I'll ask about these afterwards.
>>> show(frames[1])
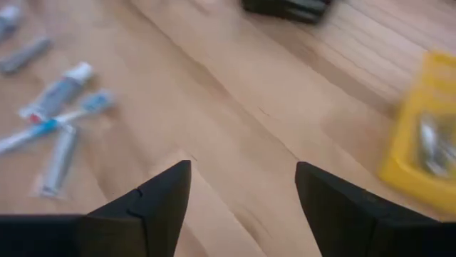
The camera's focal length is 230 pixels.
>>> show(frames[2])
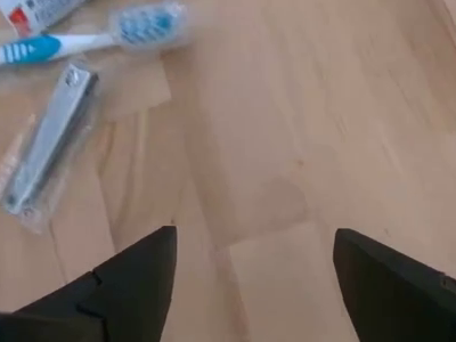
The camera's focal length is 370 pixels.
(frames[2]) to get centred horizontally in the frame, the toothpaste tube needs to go right.
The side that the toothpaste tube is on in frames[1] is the left.
